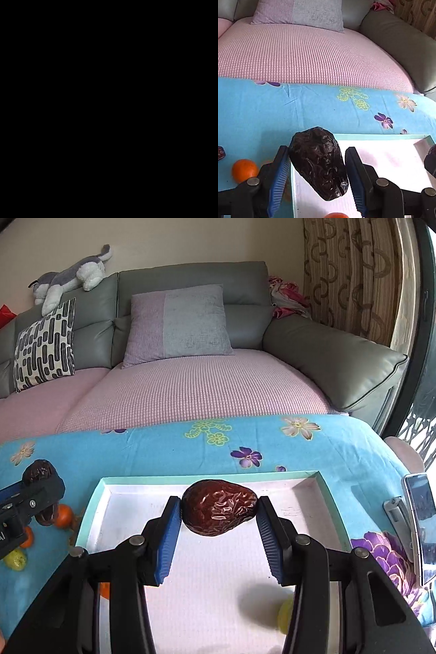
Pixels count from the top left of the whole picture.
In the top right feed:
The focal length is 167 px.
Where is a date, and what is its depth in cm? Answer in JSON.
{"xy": [317, 165], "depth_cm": 10.3}
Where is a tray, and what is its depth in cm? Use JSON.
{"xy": [383, 136], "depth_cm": 27.0}
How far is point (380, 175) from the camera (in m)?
0.242
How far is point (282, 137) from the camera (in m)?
0.259
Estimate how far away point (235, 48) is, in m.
0.420
